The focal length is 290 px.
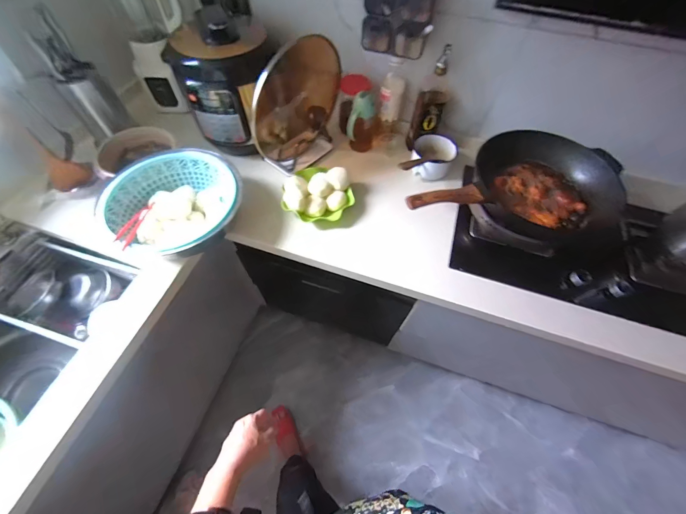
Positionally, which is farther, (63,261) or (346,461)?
(346,461)

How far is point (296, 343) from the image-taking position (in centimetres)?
142.6

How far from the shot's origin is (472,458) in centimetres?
126.7

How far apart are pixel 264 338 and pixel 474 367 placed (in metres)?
0.997

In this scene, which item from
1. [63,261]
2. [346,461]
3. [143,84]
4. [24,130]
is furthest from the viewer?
[346,461]

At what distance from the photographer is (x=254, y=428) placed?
1.690 ft

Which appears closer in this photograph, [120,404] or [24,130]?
[24,130]

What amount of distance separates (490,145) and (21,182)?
4.197ft

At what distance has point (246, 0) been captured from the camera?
2.935 ft

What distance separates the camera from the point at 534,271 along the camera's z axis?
2.605 feet

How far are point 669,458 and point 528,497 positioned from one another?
62.3 centimetres

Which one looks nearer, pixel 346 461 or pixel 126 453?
pixel 126 453

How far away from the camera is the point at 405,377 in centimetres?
137.6

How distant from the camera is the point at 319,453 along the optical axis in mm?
1250

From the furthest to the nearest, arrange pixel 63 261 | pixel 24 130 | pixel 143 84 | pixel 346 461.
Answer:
1. pixel 346 461
2. pixel 143 84
3. pixel 63 261
4. pixel 24 130

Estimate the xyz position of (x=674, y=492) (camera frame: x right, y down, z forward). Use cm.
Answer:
(138.5, 98.7, 121.5)

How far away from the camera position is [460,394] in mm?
1354

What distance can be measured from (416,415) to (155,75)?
170.1cm

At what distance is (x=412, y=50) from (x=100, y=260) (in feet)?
3.456

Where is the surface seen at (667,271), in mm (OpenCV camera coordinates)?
(868, 39, 776)

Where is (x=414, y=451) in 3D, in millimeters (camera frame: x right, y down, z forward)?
(313, 853, 1272)

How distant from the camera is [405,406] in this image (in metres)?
1.338
